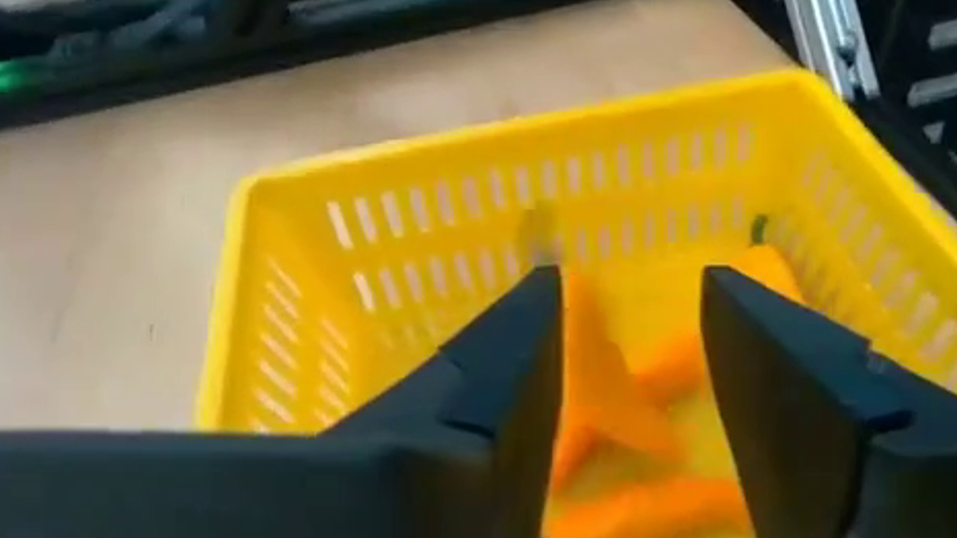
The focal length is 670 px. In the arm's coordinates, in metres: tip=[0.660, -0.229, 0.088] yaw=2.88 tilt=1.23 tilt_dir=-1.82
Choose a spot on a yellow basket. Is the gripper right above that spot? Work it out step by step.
Yellow basket: pixel (370, 257)
Where the gripper would land: (637, 489)
Gap right in the image: about -0.068 m
Gap up in the image: about 0.055 m
Image right, in the arm's axes = (cos(yaw), sin(yaw)) = (cos(2.88), sin(2.88)) = (-0.966, 0.259)
Image up, in the arm's axes = (-sin(yaw), cos(yaw)) = (-0.259, -0.966)
Move = gap right * image right + gap up * image up = -0.068 * (-0.966, 0.259) + 0.055 * (-0.259, -0.966) = (0.051, -0.071) m
Target = tip + move = (0.660, -0.229) + (0.051, -0.071) = (0.711, -0.300) m
Length of the move = sqrt(0.051^2 + (-0.071)^2) = 0.087 m
Lined up (within 0.02 m)? 0.087 >= 0.02, so no
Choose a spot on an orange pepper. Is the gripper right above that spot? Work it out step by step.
Orange pepper: pixel (654, 514)
Where the gripper would land: (637, 489)
Gap right in the image: about 0.004 m
Gap up in the image: about -0.006 m
Image right, in the arm's axes = (cos(yaw), sin(yaw)) = (cos(2.88), sin(2.88)) = (-0.966, 0.259)
Image up, in the arm's axes = (-sin(yaw), cos(yaw)) = (-0.259, -0.966)
Move = gap right * image right + gap up * image up = 0.004 * (-0.966, 0.259) + (-0.006) * (-0.259, -0.966) = (-0.002, 0.007) m
Target = tip + move = (0.660, -0.229) + (-0.002, 0.007) = (0.658, -0.222) m
Length of the move = sqrt((-0.002)^2 + 0.007^2) = 0.007 m
Lined up (within 0.02 m)? 0.007 < 0.02, so yes
